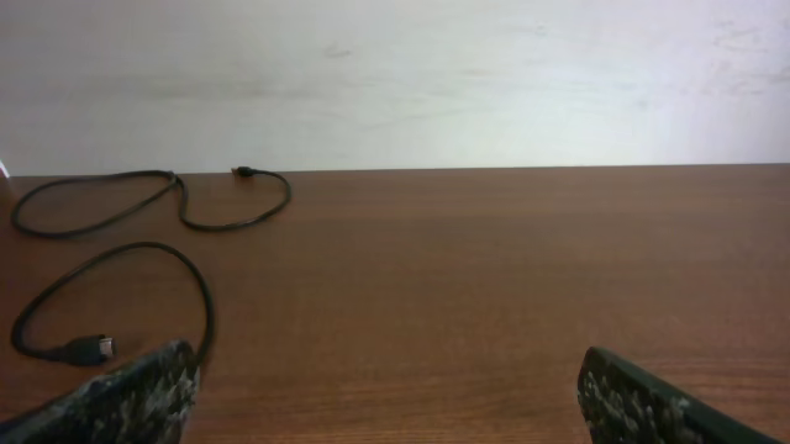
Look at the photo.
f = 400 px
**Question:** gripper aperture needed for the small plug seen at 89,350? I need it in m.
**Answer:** 0.022

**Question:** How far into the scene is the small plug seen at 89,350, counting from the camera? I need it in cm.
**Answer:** 29.3

